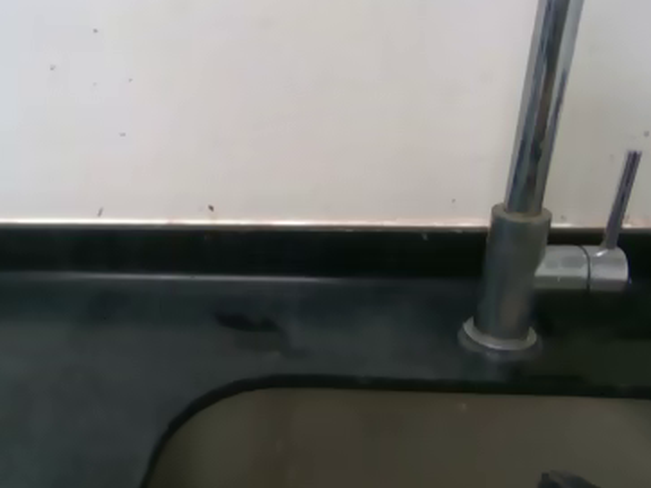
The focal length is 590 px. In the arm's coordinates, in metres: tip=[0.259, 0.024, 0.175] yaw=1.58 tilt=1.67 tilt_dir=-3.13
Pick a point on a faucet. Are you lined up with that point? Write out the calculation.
Faucet: pixel (535, 167)
Spot straight below the gripper: below the picture
Gap right in the picture ~ 0.165 m
Gap up in the picture ~ 0.320 m
Picture right, in the arm's axes = (cos(yaw), sin(yaw)) = (cos(1.58), sin(1.58)) = (-0.009, 1.000)
Picture up, in the arm's axes = (-sin(yaw), cos(yaw)) = (-1.000, -0.009)
Move = gap right * picture right + gap up * picture up = 0.165 * (-0.009, 1.000) + 0.320 * (-1.000, -0.009) = (-0.321, 0.162) m
New position = tip + move = (0.259, 0.024) + (-0.321, 0.162) = (-0.062, 0.186) m
Length of the move = sqrt((-0.321)**2 + 0.162**2) = 0.360 m
Lined up (within 0.02 m)? 0.360 >= 0.02, so no
